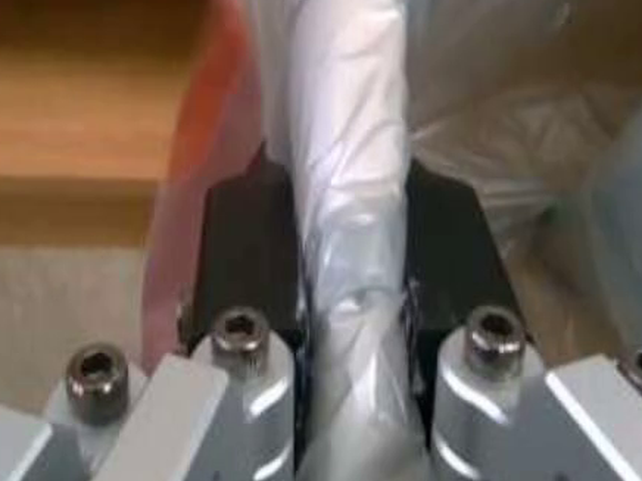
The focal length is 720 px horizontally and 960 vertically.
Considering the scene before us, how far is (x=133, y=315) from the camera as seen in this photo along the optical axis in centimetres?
45.9

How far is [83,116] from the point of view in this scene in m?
0.441

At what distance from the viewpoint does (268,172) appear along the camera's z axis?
0.123 metres

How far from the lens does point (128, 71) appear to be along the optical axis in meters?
0.470

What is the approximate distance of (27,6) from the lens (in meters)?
0.475

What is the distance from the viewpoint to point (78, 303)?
454 millimetres

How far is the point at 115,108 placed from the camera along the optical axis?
45.1 cm
